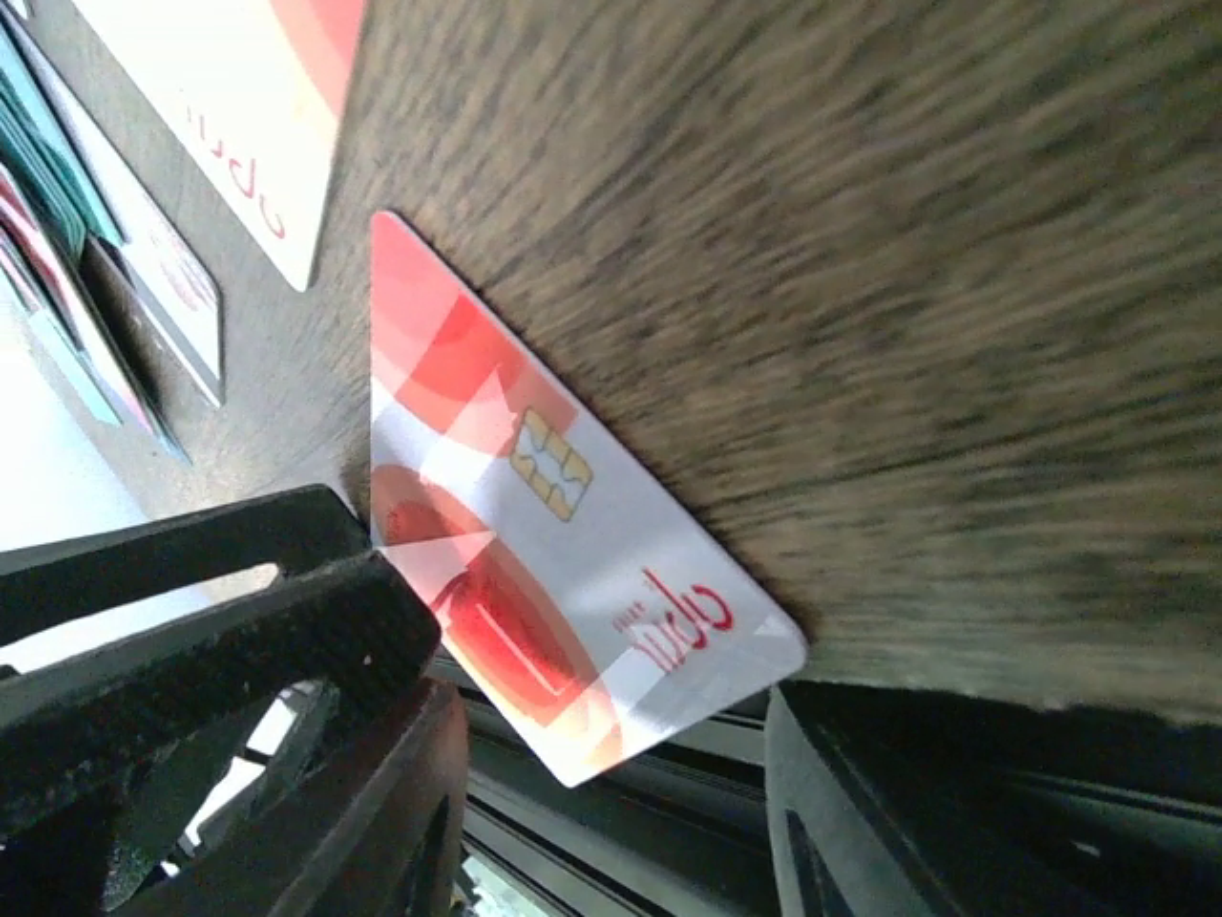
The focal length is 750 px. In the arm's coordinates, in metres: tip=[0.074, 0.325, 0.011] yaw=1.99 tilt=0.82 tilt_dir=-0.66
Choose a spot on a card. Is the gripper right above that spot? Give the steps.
Card: at (596, 612)
Spot straight below the gripper: (619, 727)
Gap right in the image ≈ -0.005 m
Gap up in the image ≈ 0.022 m
Image right, in the arm's axes = (cos(yaw), sin(yaw)) = (cos(1.99), sin(1.99)) = (-0.407, 0.913)
Image up, in the arm's axes = (-sin(yaw), cos(yaw)) = (-0.913, -0.407)
Move = gap right × image right + gap up × image up = -0.005 × (-0.407, 0.913) + 0.022 × (-0.913, -0.407) = (-0.018, -0.014) m
Goal = tip + move = (0.074, 0.325) + (-0.018, -0.014) = (0.056, 0.311) m
Distance to move = √((-0.018)² + (-0.014)²) = 0.023 m
Lined up (within 0.02 m)? 0.023 ≥ 0.02, so no
